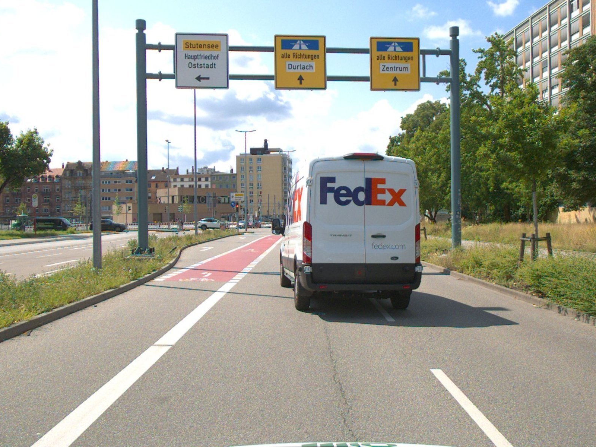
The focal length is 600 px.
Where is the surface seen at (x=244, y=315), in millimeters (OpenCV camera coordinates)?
(-872, 1434, 9915)

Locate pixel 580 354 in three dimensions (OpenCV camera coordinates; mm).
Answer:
(3306, 1458, 6942)

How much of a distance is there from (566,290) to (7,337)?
340 inches

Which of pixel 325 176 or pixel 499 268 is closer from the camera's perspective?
pixel 325 176

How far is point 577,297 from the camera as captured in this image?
32.0ft

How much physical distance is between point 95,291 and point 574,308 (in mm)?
8422

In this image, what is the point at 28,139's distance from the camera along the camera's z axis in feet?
187

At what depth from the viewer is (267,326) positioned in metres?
8.80

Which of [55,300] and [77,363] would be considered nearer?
[77,363]

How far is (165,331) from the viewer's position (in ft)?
27.6

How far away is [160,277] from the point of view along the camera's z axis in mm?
16153

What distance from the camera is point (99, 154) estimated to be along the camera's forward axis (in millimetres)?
14816

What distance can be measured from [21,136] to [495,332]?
5792 cm

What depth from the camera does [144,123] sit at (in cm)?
1999

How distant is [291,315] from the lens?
32.0 feet

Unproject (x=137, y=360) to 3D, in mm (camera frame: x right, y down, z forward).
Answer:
(-1728, 1411, 6549)

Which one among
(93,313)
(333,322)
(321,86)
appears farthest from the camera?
(321,86)

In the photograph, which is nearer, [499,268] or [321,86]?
[499,268]

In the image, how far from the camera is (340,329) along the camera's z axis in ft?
28.8

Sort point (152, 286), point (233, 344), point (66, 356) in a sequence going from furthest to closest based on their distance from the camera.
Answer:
point (152, 286), point (233, 344), point (66, 356)

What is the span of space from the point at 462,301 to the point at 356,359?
18.3ft

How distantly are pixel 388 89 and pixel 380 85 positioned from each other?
1.00 ft

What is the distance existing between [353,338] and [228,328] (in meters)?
1.86
